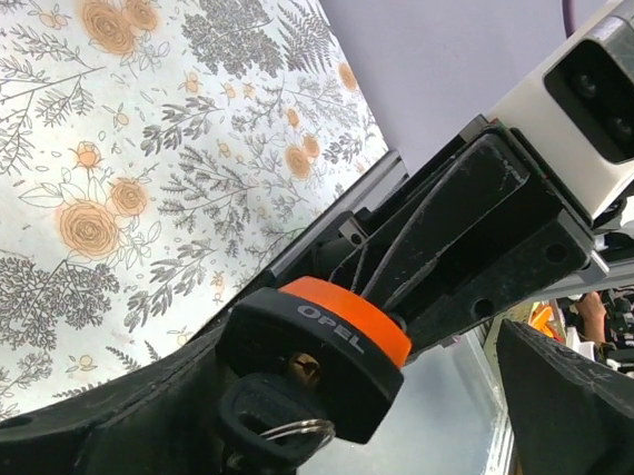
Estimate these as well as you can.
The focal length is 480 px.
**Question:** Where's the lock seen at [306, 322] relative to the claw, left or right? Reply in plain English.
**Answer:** Left, no doubt.

